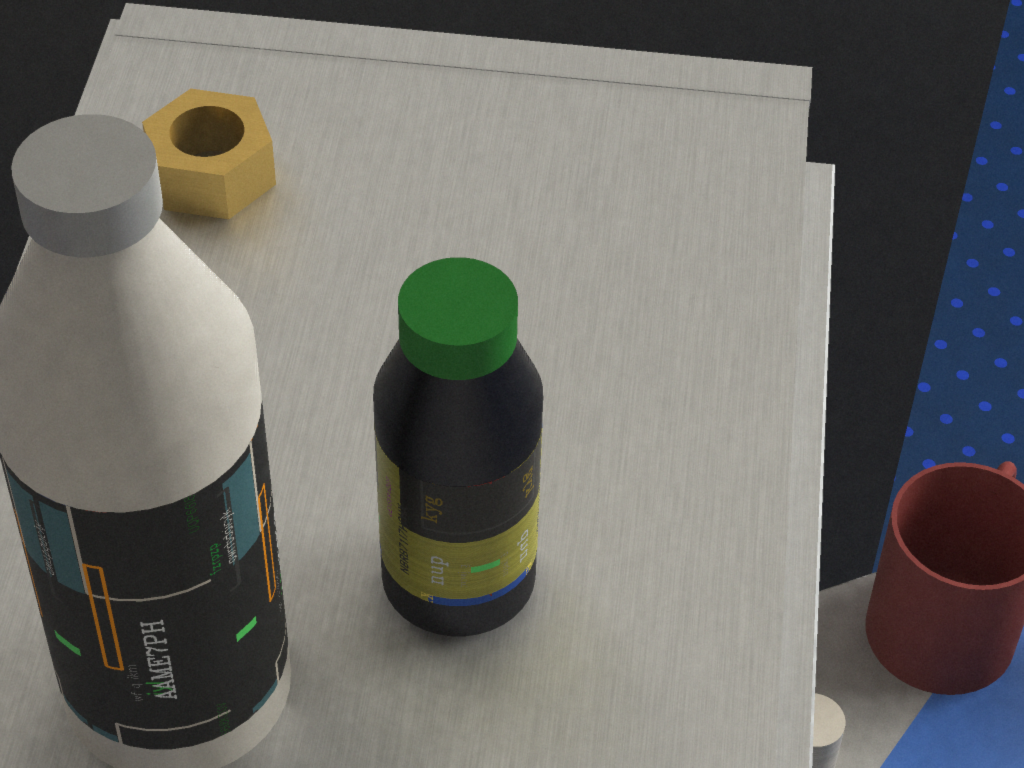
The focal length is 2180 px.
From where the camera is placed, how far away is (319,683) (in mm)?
606

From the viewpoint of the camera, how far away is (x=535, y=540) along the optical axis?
2.001 ft

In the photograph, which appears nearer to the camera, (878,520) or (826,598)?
(826,598)

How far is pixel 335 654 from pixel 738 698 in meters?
0.113

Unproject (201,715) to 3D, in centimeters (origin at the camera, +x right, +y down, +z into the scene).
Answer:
(-8.0, 8.6, 56.6)

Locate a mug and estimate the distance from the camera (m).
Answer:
(958, 545), 1.334 m

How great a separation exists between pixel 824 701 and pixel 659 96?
0.570 meters

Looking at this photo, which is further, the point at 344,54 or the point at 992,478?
the point at 992,478

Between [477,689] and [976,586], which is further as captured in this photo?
[976,586]

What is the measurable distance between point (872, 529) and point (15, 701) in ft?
4.775

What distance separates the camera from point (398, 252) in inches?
28.16

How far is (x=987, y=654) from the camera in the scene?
1274 mm

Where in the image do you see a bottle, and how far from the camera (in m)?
[458,452], 0.556 m

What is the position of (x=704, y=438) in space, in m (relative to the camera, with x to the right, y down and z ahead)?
(0.059, 0.017, 0.666)

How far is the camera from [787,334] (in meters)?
0.694

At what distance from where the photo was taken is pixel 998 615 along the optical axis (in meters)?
1.243

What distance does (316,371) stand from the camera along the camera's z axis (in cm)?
68.1

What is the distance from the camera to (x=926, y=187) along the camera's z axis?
1641 millimetres

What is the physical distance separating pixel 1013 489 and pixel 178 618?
0.831 m
